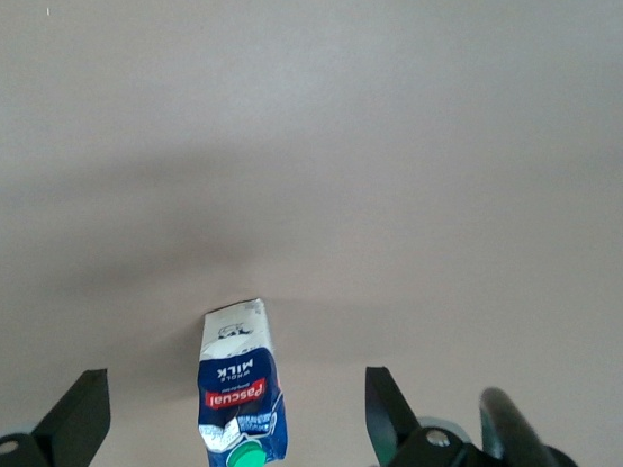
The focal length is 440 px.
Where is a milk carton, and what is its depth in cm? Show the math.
Pixel: (242, 412)
Edges: (200, 400), (278, 384)
Apparent size = sqrt((278 - 200)^2 + (400 - 384)^2) = 80 px
Actual size: about 7.0 cm
Depth = focal length * actual size / apparent size = 440 * 7.0 / 80 = 38.5 cm
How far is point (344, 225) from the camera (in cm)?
51.7
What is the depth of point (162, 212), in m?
0.498
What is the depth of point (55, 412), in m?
0.128
